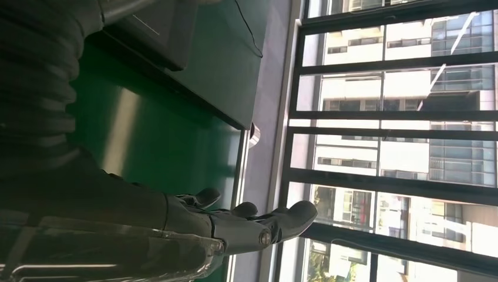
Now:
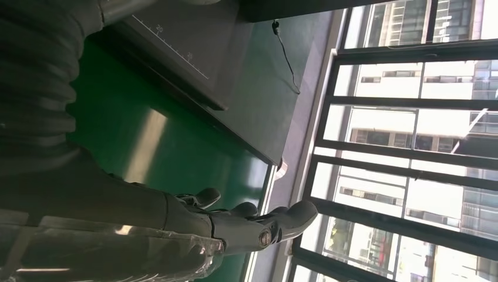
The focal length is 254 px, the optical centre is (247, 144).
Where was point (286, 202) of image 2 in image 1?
[267, 177]
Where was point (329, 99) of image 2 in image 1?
[298, 70]
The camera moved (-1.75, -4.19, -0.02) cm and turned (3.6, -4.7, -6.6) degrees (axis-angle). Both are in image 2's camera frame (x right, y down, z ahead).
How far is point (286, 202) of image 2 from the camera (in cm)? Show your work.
Same point in image 1: (267, 177)
Lens distortion: small
Corrected for the turn = (267, 177) rotated by (-3.6, 4.7, 6.6) degrees = (283, 197)
Disparity in y = 197 - 202 = -5 px, too small to triangulate
Depth by eye ≈ 197.9 cm
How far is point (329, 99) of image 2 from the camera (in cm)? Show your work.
Same point in image 1: (298, 70)
Lens distortion: small
Corrected for the turn = (298, 70) rotated by (-3.6, 4.7, 6.6) degrees = (326, 93)
Disparity in y = 93 - 99 = -6 px, too small to triangulate
Depth by eye ≈ 225.3 cm
